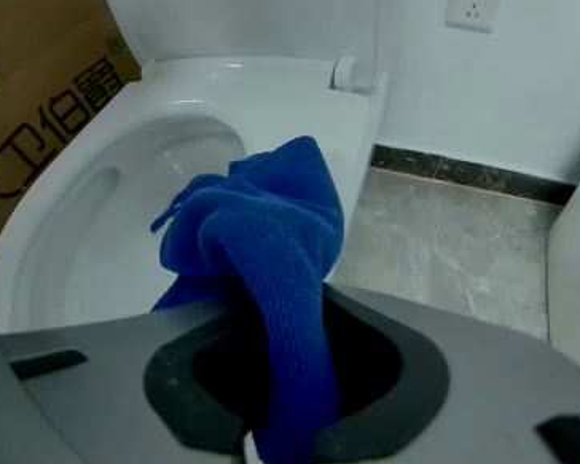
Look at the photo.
Roughly how far is the spot at (145, 86) from the spot at (115, 246) in the actual scene? Round it.
Answer:
23 centimetres
Find the bowl. Give the pixel, then the depth in cm. It may not be in the frame, in which case answer "null".
Answer:
(128, 188), 33 centimetres
